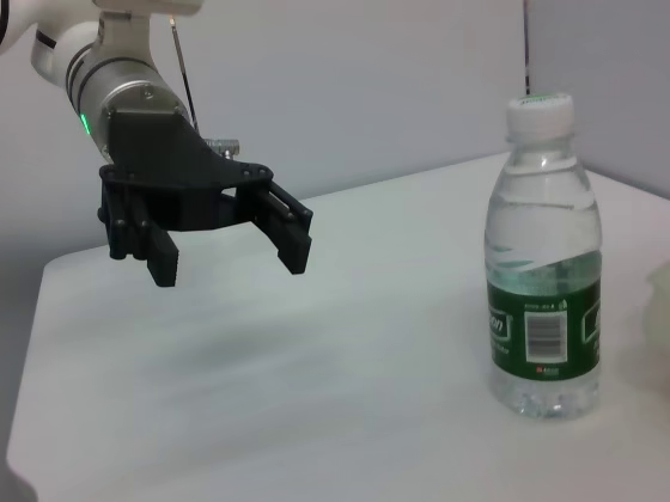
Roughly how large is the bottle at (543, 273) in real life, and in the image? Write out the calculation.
Physical span ≈ 18.2 cm
Endpoints: (543, 95), (543, 417)
Span in pixels = 417 - 95 = 322 px
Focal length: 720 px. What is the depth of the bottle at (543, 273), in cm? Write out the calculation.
Depth = focal length · physical span / span in pixels = 720 · 18.2 / 322 = 40.7 cm
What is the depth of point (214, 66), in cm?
79.2
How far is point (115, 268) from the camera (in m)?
0.755
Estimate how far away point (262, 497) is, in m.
0.399
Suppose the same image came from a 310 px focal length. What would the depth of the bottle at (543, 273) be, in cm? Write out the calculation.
Depth = focal length · physical span / span in pixels = 310 · 18.2 / 322 = 17.5 cm
